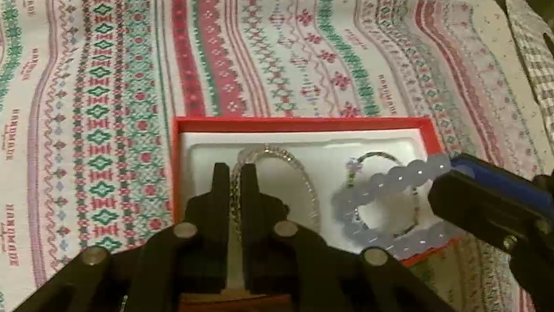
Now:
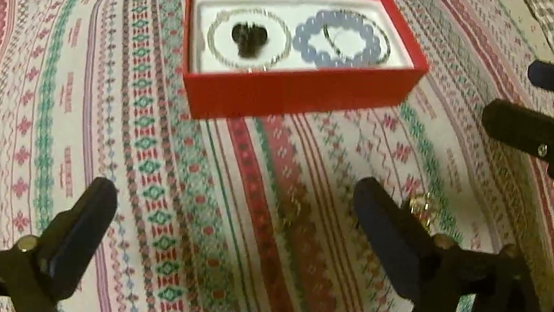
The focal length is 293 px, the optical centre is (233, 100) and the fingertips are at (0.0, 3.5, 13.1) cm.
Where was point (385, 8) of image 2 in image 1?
[421, 137]
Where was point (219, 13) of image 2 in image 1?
[220, 162]
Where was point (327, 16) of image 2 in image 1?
[363, 166]
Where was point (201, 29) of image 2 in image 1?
[194, 184]
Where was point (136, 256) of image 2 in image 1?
out of view
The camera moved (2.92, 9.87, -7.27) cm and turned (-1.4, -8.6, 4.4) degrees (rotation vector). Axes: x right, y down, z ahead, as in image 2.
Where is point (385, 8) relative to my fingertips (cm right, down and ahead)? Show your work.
Same point in image 1: (421, 137)
Lens distortion: too large to triangulate
Depth by eye ≈ 23.3 cm
Right of the camera ≈ 14.0 cm
Down from the camera ≈ -8.4 cm
Offset = (right, down, depth) − fingertips = (14.0, -8.4, 23.3) − (0.0, 3.5, 13.1) = (14.0, -11.9, 10.2) cm
Would closing now pinch that exact spot? no
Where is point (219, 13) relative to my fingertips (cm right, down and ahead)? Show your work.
Same point in image 1: (220, 162)
Lens distortion: small
Without the rotation = (220, 162) rotated by (1.4, 8.6, -4.4) degrees = (269, 154)
Shift in y = 154 − 13 = 141 px
Pixels from centre = 154 − 100 = 54 px
Depth = (focal length × move down − pixels from centre × move ahead) / shift = (293 × 9.87 − 54 × (-7.27)) / 141 = (2891.91 − (-392.58)) / 141 = 3284.49 / 141 = 23.3 cm
Right of the camera ≈ -1.1 cm
Down from the camera ≈ -7.1 cm
Offset = (right, down, depth) − fingertips = (-1.1, -7.1, 23.3) − (0.0, 3.5, 13.1) = (-1.1, -10.6, 10.2) cm
Would closing now pinch that exact spot? no
